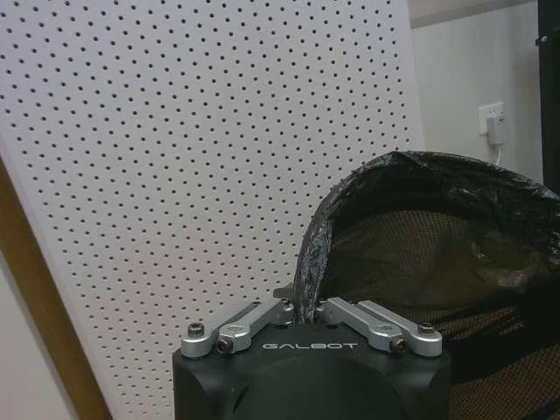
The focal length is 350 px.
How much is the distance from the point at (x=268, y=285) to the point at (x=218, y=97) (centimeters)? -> 25.7 cm
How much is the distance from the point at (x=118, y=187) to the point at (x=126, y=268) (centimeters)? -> 10.5 cm
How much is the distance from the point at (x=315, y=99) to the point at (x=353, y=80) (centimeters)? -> 5.6 cm
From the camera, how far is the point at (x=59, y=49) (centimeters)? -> 38.2 cm
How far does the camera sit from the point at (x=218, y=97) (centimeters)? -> 41.9 cm
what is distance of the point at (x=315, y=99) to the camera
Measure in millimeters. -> 437 mm
